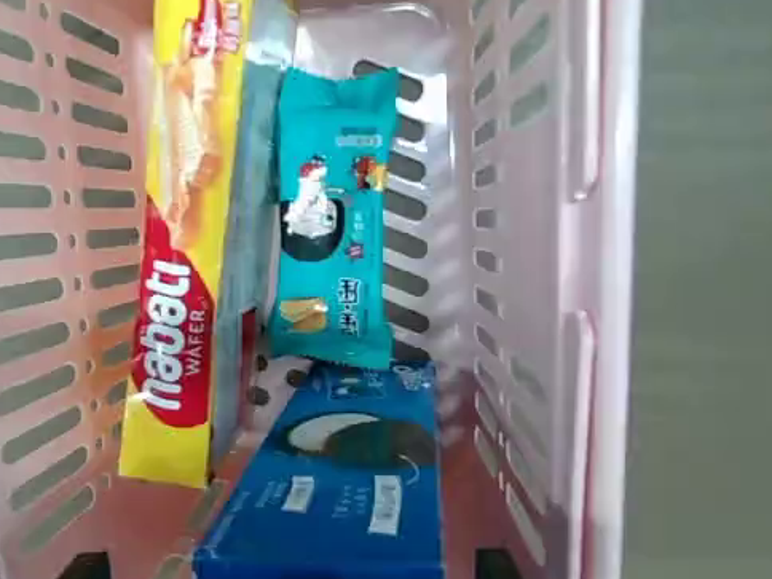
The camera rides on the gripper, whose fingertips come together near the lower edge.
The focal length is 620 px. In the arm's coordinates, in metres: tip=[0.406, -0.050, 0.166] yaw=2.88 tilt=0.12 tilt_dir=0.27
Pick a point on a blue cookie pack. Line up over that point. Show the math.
Blue cookie pack: pixel (332, 544)
Spot straight below the gripper: (300, 554)
Gap right in the picture ≈ 0.009 m
Gap up in the picture ≈ 0.008 m
Picture right, in the arm's axes = (cos(yaw), sin(yaw)) = (cos(2.88), sin(2.88)) = (-0.966, 0.259)
Picture up, in the arm's axes = (-sin(yaw), cos(yaw)) = (-0.259, -0.966)
Move = gap right × picture right + gap up × picture up = 0.009 × (-0.966, 0.259) + 0.008 × (-0.259, -0.966) = (-0.011, -0.005) m
Target = tip + move = (0.406, -0.050) + (-0.011, -0.005) = (0.395, -0.055) m
Distance to move = √((-0.011)² + (-0.005)²) = 0.012 m
Already lined up (within 0.02 m)? 0.012 < 0.02, so yes
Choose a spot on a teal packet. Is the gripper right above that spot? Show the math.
Teal packet: pixel (332, 240)
Spot straight below the gripper: (300, 554)
Gap right in the picture ≈ -0.005 m, ignoring height (the point only appears right of the landing spot because of the viewpoint)
Gap up in the picture ≈ 0.075 m
Picture right, in the arm's axes = (cos(yaw), sin(yaw)) = (cos(2.88), sin(2.88)) = (-0.966, 0.259)
Picture up, in the arm's axes = (-sin(yaw), cos(yaw)) = (-0.259, -0.966)
Move = gap right × picture right + gap up × picture up = -0.005 × (-0.966, 0.259) + 0.075 × (-0.259, -0.966) = (-0.015, -0.074) m
Target = tip + move = (0.406, -0.050) + (-0.015, -0.074) = (0.391, -0.124) m
Distance to move = √((-0.015)² + (-0.074)²) = 0.076 m
Lined up (within 0.02 m)? 0.076 ≥ 0.02, so no
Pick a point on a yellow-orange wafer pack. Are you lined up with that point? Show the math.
Yellow-orange wafer pack: pixel (190, 271)
Spot straight below the gripper: (300, 554)
Gap right in the picture ≈ -0.047 m
Gap up in the picture ≈ 0.067 m
Picture right, in the arm's axes = (cos(yaw), sin(yaw)) = (cos(2.88), sin(2.88)) = (-0.966, 0.259)
Picture up, in the arm's axes = (-sin(yaw), cos(yaw)) = (-0.259, -0.966)
Move = gap right × picture right + gap up × picture up = -0.047 × (-0.966, 0.259) + 0.067 × (-0.259, -0.966) = (0.028, -0.077) m
Target = tip + move = (0.406, -0.050) + (0.028, -0.077) = (0.434, -0.127) m
Distance to move = √(0.028² + (-0.077)²) = 0.082 m
Lined up (within 0.02 m)? 0.082 ≥ 0.02, so no
